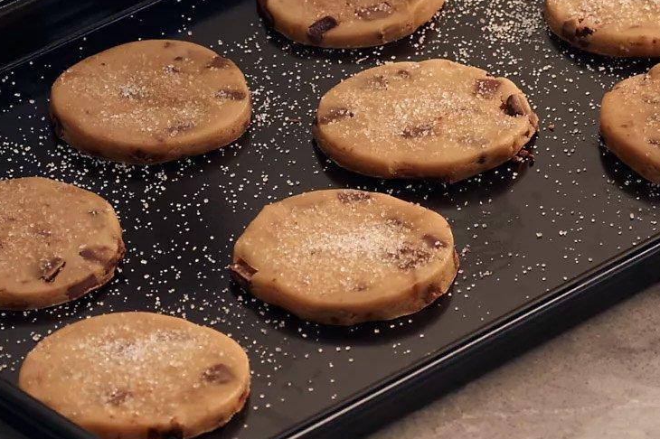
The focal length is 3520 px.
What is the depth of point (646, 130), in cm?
114.3
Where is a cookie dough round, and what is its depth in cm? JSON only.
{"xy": [138, 378], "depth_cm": 104.8}
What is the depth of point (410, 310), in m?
1.086
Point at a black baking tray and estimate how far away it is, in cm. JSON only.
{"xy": [187, 216], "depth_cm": 112.7}
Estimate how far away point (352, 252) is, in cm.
109.5
